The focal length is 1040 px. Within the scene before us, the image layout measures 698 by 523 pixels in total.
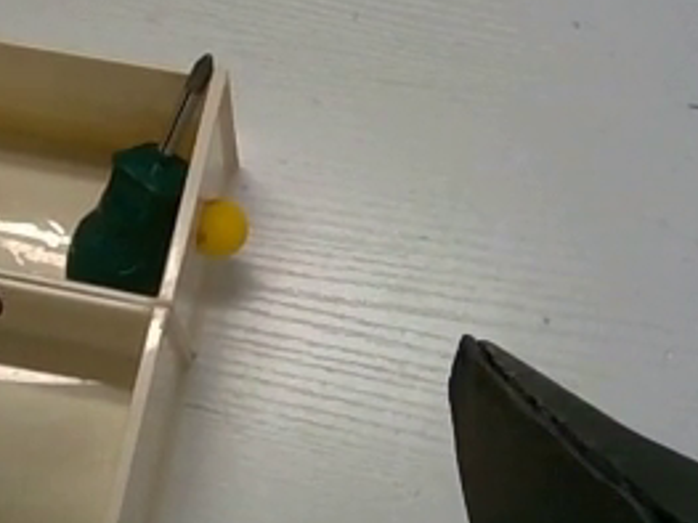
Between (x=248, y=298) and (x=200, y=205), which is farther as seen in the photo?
(x=248, y=298)

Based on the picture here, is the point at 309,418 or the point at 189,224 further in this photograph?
the point at 309,418

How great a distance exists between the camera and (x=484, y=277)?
37.0cm

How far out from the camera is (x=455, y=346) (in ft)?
1.189

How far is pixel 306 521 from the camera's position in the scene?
34.3 cm

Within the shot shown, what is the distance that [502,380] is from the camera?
131 mm

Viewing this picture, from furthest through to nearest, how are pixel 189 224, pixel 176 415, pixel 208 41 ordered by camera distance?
pixel 208 41 → pixel 176 415 → pixel 189 224

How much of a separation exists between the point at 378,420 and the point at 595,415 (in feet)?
0.786

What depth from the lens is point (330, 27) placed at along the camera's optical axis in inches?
15.55

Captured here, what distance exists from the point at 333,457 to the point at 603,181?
137mm

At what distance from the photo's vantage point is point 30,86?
13.11 inches

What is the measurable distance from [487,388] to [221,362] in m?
0.229

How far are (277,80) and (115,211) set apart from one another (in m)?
0.097

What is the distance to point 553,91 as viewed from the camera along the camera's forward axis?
1.282ft

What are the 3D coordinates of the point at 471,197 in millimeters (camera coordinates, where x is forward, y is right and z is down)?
(378, 42, -23)

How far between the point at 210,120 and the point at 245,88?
0.089m

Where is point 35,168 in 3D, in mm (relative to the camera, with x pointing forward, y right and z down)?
(370, -115, -34)

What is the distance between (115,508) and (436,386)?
0.423 feet

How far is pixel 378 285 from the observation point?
367mm

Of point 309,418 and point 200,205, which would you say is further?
point 309,418

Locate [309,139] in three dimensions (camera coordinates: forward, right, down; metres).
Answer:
(0.382, -0.015, -0.045)

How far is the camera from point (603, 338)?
1.198 feet

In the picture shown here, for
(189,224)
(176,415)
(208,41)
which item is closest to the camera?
(189,224)
